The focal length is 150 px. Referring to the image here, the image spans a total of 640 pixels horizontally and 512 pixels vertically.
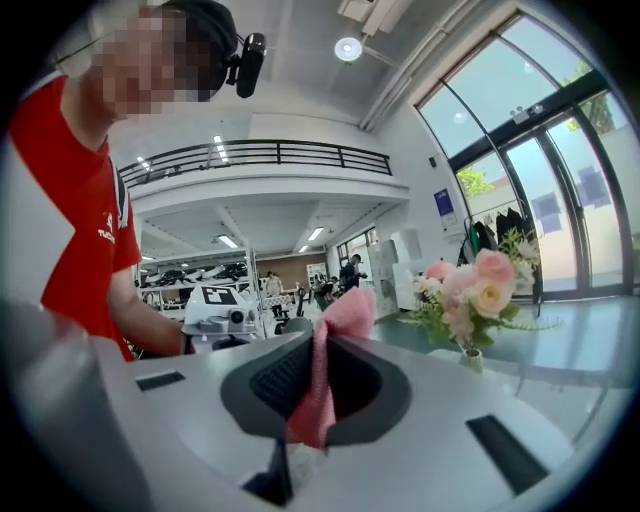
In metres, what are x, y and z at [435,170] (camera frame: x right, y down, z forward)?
(2.148, -1.668, 2.224)

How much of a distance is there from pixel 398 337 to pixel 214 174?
3644 mm

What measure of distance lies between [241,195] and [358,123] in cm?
380.5

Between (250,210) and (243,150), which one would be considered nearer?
(243,150)

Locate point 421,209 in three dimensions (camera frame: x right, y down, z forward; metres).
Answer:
(2.062, -1.014, 2.727)

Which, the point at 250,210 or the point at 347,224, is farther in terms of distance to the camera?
the point at 347,224

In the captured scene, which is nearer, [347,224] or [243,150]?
[243,150]

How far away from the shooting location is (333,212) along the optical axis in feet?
12.933

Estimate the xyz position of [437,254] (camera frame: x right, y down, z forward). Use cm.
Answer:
(223.1, -7.0, 250.7)

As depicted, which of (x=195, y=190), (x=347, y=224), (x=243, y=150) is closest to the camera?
(x=195, y=190)

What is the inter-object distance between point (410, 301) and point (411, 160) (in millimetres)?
3023

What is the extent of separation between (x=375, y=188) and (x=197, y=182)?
122.00 inches

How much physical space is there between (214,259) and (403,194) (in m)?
3.924

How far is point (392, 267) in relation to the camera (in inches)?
130.82

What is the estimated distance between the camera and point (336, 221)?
4645mm

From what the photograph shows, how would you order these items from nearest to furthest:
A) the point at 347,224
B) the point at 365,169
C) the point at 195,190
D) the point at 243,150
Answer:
the point at 195,190, the point at 243,150, the point at 365,169, the point at 347,224

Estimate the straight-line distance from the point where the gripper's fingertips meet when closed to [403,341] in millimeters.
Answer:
2255

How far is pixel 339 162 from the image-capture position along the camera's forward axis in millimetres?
2816

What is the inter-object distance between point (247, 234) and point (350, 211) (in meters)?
3.121

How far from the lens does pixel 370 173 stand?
8.784 ft

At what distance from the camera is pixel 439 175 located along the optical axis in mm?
2172

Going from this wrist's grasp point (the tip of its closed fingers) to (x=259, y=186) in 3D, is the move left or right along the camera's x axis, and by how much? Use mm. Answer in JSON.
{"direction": "left", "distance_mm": 940}

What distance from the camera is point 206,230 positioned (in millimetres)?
3311

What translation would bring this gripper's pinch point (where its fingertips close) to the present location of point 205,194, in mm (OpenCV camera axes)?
(-1726, -998, 1699)

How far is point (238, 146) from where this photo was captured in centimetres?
232.1

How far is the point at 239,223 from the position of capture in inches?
136.42

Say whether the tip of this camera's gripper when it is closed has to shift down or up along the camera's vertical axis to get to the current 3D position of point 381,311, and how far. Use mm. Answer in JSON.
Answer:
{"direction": "down", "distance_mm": 1396}
